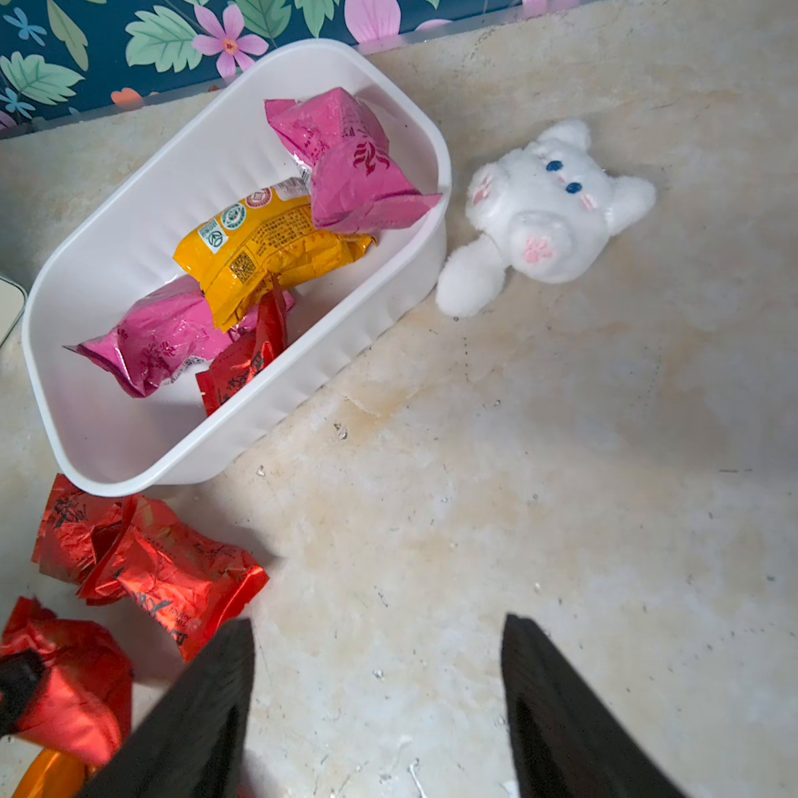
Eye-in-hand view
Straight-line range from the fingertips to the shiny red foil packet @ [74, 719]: 7 inches.
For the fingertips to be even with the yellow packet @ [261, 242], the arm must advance 7 inches.
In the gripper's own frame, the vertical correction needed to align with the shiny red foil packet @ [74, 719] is 5 inches down.
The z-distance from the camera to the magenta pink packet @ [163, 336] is 10 inches.
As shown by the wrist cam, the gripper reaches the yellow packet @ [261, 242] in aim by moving up.
